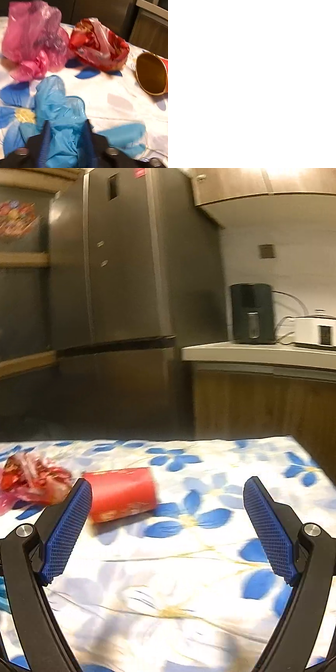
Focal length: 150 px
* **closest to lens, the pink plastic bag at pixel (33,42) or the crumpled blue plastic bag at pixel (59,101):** crumpled blue plastic bag
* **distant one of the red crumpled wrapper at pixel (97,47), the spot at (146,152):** red crumpled wrapper at pixel (97,47)
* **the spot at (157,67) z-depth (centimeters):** 22
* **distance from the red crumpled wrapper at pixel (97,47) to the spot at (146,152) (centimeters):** 16
